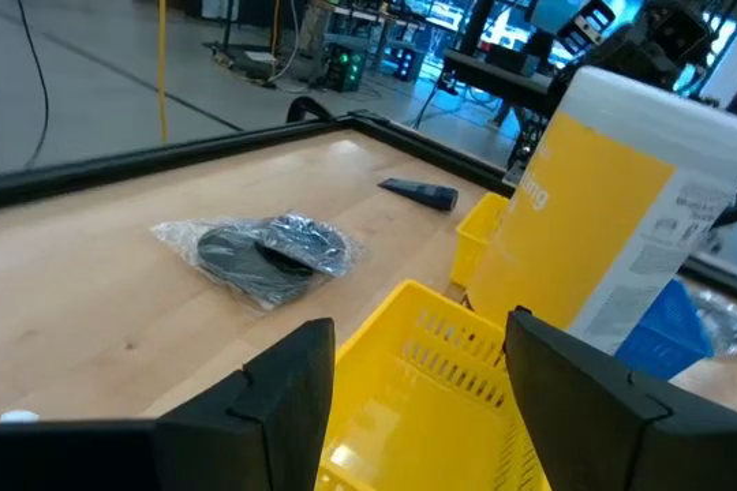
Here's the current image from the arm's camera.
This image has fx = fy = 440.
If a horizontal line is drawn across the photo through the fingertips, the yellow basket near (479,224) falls above it.
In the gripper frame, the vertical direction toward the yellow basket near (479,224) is down.
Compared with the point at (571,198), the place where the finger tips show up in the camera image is lower.
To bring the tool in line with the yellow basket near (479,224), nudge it right.
